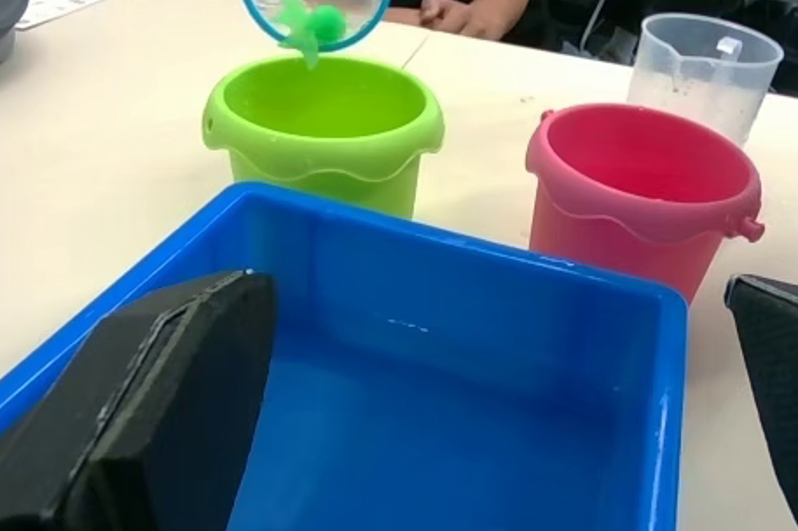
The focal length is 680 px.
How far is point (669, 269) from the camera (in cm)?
30.2
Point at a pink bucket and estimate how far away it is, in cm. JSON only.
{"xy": [681, 182], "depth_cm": 36.3}
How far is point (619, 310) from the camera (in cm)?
25.3
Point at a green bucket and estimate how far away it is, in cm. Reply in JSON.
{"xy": [320, 121], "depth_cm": 37.2}
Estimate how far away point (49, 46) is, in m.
0.57
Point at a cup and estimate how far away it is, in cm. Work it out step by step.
Pixel: (701, 68)
Edges: (640, 47), (764, 94)
Size in the image = sqrt((764 - 640)**2 + (94 - 47)**2) = 133 px
Physical size ~ 7.9 cm
Depth = focal length * physical size / size in the image = 680 * 7.9 / 133 = 40.4 cm
